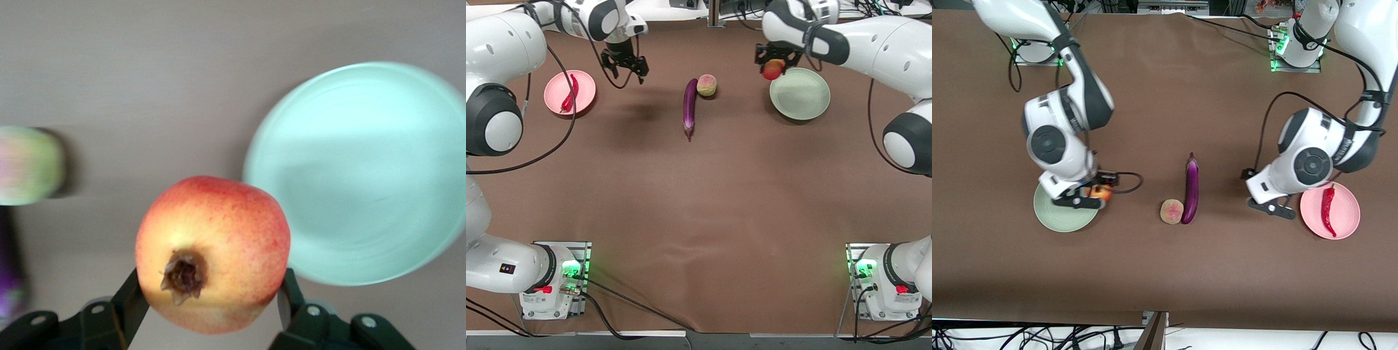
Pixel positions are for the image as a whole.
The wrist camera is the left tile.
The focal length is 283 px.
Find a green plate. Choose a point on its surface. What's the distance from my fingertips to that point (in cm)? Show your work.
Where the fingertips would meet: at (216, 279), depth ≈ 16.4 cm
Green plate: at (364, 171), depth ≈ 29.5 cm
Forward = object depth − fingertip depth = 29.5 − 16.4 = 13.1 cm
Right of the fingertips ≈ 14.7 cm
Down from the fingertips ≈ -6.5 cm
Straight-line distance = √(forward² + right² + down²) = √(13.1² + 14.7² + (-6.5)²) = 20.7 cm
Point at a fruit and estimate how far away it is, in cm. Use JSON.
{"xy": [213, 251], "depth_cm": 11.3}
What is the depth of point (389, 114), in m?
0.282
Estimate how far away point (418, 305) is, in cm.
33.3
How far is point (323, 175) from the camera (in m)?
0.298
